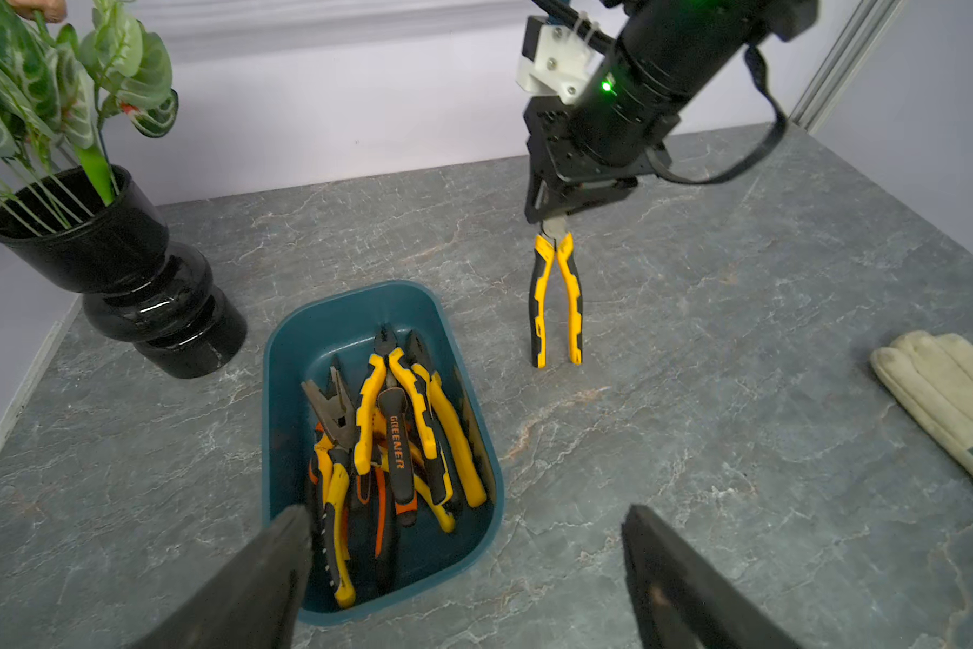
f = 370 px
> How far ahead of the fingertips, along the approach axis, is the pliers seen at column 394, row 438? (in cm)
Approximately 14.8 centimeters.
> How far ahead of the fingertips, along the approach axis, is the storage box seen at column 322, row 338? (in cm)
Approximately 26.9 centimeters.
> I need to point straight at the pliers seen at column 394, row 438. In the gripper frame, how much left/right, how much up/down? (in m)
0.049 meters to the left; 0.114 meters down.
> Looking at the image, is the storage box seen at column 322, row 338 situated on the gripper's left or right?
Left.
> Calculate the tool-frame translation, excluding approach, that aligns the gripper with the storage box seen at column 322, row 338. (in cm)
14.1 centimeters to the left; 10.1 centimeters down.
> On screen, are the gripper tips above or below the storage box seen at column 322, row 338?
Below.
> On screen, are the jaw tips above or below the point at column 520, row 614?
Above.
